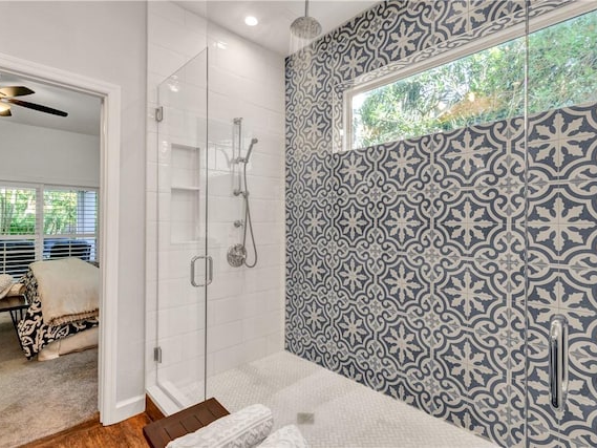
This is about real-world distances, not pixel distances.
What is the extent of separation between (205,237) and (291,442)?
4.57 feet

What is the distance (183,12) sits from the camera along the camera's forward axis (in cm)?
215

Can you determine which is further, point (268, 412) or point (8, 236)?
point (8, 236)

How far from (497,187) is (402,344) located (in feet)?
3.42

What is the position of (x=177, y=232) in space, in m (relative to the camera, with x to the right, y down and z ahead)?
(-0.80, 0.06, 2.13)

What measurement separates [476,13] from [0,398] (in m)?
3.85

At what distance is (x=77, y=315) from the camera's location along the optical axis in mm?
3065

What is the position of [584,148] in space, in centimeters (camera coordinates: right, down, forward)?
(110, -29, 125)

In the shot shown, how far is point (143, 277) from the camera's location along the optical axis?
2.06 m

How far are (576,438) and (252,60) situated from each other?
258 cm

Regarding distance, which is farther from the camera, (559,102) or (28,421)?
(28,421)

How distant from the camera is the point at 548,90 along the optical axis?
1.29 meters

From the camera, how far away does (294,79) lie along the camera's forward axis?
2.28 metres

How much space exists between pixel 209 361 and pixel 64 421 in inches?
36.8

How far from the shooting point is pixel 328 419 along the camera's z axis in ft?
5.88

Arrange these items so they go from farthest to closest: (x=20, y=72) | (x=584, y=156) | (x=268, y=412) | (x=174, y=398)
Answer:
(x=174, y=398)
(x=20, y=72)
(x=584, y=156)
(x=268, y=412)

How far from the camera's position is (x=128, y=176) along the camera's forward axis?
1.99 meters

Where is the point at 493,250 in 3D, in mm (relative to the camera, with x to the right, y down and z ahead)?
(975, 131, 1617)

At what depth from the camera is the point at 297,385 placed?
207 cm

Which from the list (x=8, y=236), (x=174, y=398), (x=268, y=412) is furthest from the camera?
(x=8, y=236)

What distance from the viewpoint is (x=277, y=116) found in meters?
2.29

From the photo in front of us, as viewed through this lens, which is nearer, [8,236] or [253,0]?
[253,0]

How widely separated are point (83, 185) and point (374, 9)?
216 inches
